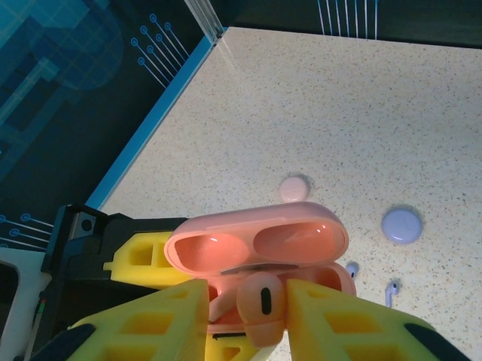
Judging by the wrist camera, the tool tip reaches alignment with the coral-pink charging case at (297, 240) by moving up.
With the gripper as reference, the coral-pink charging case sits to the right.
